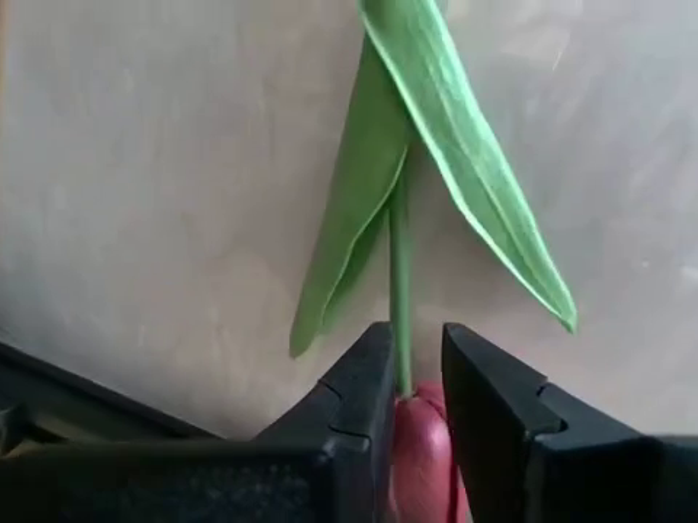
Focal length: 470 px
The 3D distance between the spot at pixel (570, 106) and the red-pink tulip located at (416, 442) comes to 87 mm.
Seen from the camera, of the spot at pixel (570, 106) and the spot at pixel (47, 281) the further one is the spot at pixel (47, 281).
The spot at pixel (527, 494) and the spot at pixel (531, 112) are 85 mm apart.
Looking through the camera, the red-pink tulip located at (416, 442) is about 110 mm away.
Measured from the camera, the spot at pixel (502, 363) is 79 mm away.
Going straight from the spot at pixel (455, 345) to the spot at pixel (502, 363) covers 12 mm.
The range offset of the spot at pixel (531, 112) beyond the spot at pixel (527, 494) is 49 mm.
